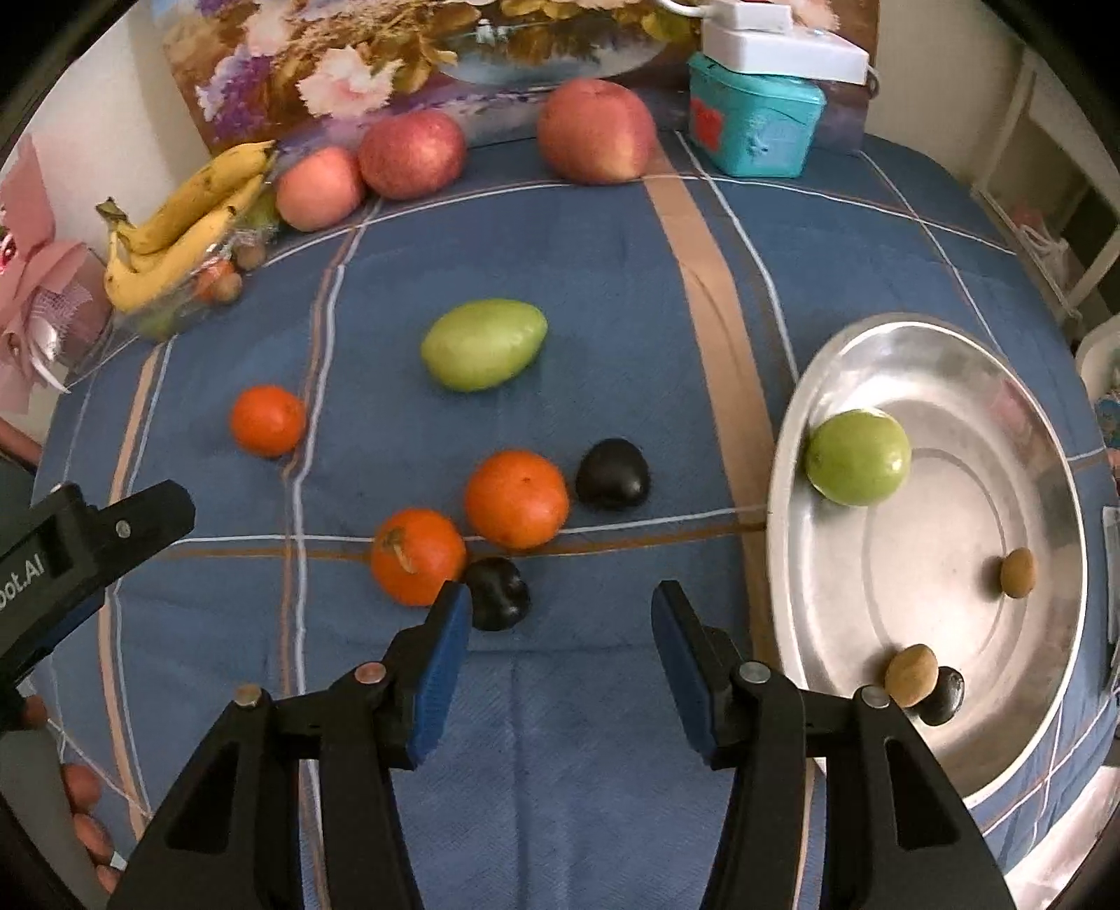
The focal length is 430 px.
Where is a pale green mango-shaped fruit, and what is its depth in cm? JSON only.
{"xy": [484, 344], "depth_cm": 16.2}
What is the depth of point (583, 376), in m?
0.182
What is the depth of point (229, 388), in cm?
21.1
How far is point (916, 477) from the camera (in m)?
0.153
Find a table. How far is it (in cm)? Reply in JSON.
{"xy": [631, 295], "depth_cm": 18.9}
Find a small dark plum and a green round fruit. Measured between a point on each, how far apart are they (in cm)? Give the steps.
Small dark plum: pixel (495, 592), depth ≈ 14.3 cm
Green round fruit: pixel (858, 457), depth ≈ 12.9 cm
Offset in the image plane ≈ 13.9 cm
Depth offset = 14.3 - 12.9 = 1.4 cm
Total distance = √(offset in the image plane² + depth offset²) = √(13.9² + 1.4²) = 14.0 cm
